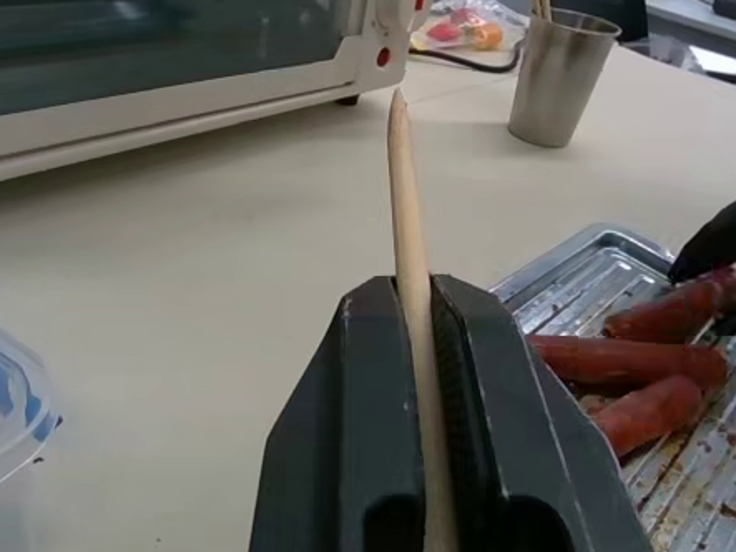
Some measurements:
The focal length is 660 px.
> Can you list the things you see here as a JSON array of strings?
["dark gripper", "wooden skewer", "metal tray", "red sausages", "metal cup with sticks", "white appliance with a glass front", "clear plastic container", "clear plastic bag", "black cable", "pale tabletop"]
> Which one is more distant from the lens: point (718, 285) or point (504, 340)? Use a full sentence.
Of point (718, 285) and point (504, 340), the more remote from the camera is point (718, 285).
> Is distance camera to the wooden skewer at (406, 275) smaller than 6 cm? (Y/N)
N
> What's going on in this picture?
A dark gripper holds a pointed wooden stick upright over a pale table, with red sausages on a metal tray to the right and a white appliance with a glass front behind.
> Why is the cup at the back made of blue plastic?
It isn't; it's a silver metal cup.
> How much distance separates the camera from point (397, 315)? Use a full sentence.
In camera coordinates, point (397, 315) has a depth of 8.1 cm.
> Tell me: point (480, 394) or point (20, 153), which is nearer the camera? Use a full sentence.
Of the two, point (480, 394) and point (20, 153), the one nearest the camera is point (480, 394).
